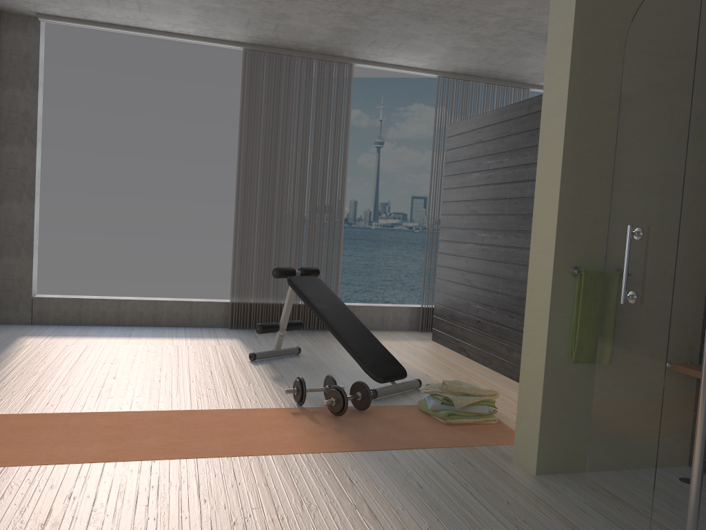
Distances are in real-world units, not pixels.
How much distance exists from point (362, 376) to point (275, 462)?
69.1 inches

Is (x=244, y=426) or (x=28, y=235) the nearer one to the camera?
(x=244, y=426)

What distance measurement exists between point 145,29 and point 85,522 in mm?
4694

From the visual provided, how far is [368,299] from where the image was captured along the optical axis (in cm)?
3631

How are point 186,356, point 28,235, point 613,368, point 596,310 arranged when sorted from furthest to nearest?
point 28,235 > point 186,356 > point 596,310 > point 613,368

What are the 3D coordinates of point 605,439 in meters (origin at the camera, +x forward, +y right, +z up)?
(2.43, 1.00, -0.69)

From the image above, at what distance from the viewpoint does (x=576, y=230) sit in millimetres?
2788

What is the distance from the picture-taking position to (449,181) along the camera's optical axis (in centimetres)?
593

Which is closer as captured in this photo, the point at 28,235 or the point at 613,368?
the point at 613,368

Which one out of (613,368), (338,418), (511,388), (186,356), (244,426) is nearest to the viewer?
(613,368)

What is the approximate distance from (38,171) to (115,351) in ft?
6.68

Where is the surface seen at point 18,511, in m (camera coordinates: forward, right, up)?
(2.19, -1.20, -0.88)

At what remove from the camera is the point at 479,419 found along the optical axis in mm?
3513

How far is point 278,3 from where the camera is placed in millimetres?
4717

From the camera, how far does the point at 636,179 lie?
2327 millimetres

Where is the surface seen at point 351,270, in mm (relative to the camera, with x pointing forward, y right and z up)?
(36467, -103, -350)

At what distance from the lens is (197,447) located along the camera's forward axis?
2.90 meters

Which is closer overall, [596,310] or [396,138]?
[596,310]

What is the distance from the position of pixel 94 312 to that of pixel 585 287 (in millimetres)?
4620

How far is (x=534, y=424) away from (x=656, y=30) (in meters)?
1.74

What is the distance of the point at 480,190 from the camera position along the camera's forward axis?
17.4 feet

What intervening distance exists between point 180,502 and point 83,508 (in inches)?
13.4

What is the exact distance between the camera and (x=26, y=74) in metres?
5.45
